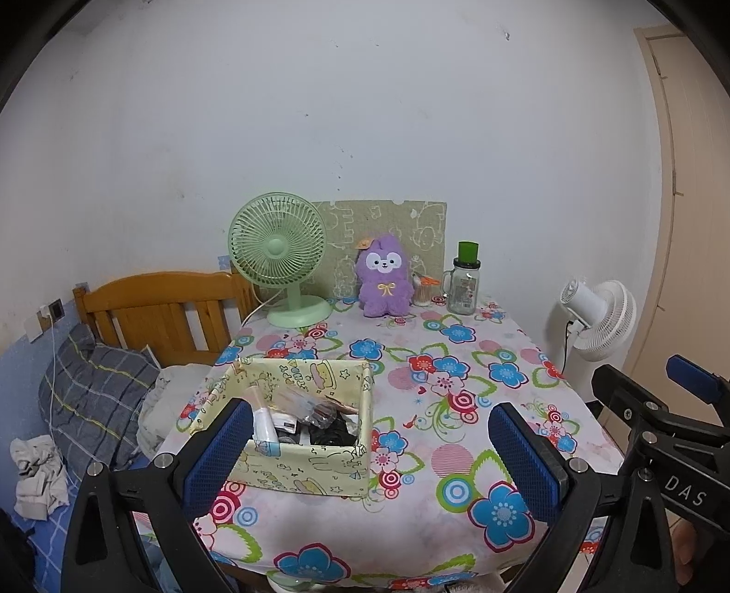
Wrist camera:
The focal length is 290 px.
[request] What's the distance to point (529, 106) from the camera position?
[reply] approx. 62.7 centimetres
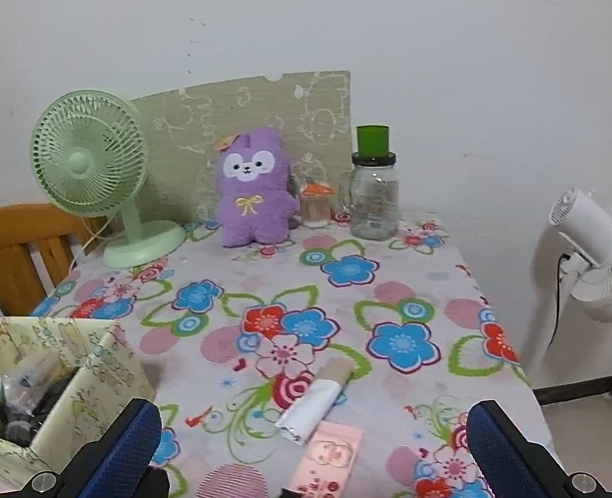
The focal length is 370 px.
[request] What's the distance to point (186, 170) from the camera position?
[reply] approx. 72.6 centimetres
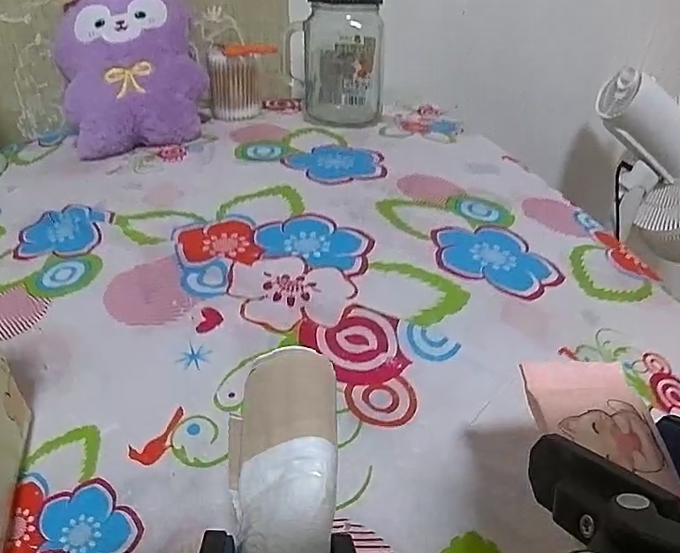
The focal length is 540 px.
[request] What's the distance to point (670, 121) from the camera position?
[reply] approx. 60.7 centimetres
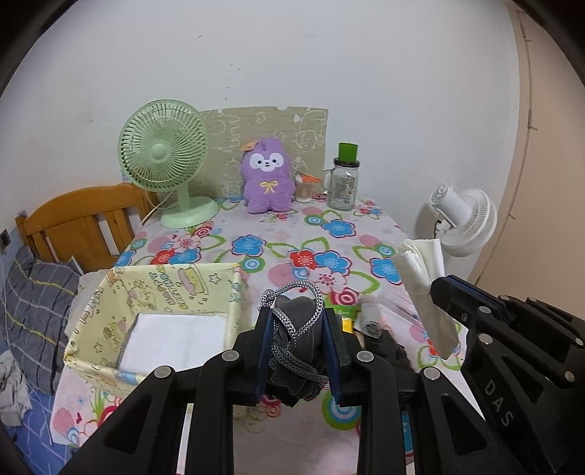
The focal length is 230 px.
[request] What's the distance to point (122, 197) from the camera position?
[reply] approx. 56.7 centimetres
